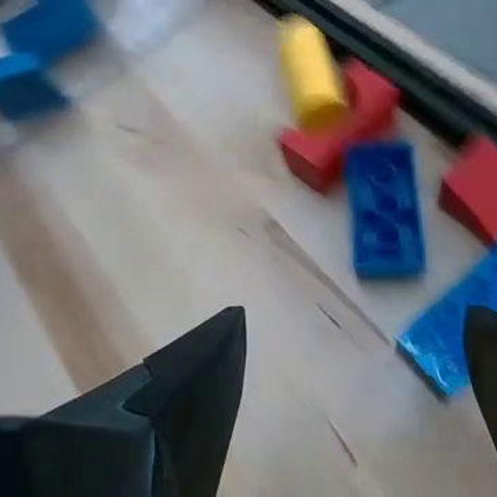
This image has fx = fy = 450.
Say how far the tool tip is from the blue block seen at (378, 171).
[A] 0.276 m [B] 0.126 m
B

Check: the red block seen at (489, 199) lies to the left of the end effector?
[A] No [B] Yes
A

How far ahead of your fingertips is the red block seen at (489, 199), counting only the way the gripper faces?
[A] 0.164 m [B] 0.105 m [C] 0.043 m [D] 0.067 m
B

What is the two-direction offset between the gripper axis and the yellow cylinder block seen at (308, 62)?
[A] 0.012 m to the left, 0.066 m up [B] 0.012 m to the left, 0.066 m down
A

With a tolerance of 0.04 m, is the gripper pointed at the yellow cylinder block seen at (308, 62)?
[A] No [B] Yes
A

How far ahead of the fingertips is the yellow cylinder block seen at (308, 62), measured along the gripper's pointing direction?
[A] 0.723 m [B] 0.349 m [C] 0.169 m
C

